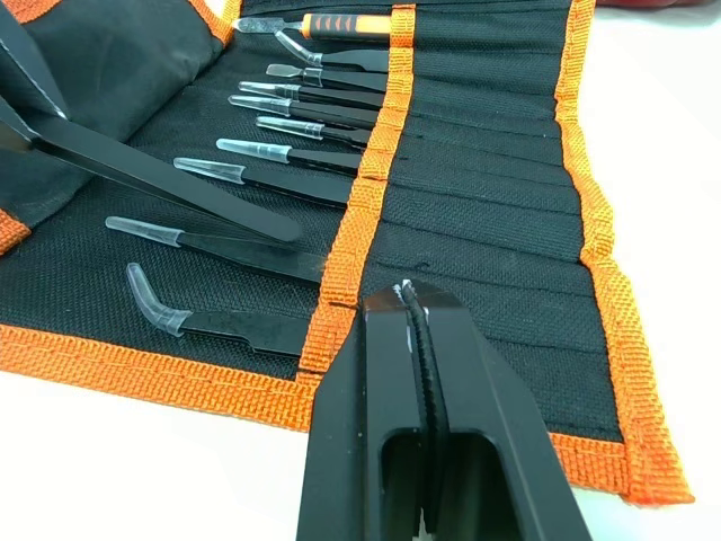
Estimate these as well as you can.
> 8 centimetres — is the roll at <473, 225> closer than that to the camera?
no
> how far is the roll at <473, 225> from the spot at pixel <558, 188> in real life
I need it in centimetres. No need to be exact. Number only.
3
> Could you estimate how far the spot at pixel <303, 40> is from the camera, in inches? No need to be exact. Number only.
8
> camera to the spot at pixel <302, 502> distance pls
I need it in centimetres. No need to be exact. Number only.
5
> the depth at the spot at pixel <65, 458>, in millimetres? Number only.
89
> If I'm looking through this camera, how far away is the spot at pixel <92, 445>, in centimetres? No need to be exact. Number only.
9
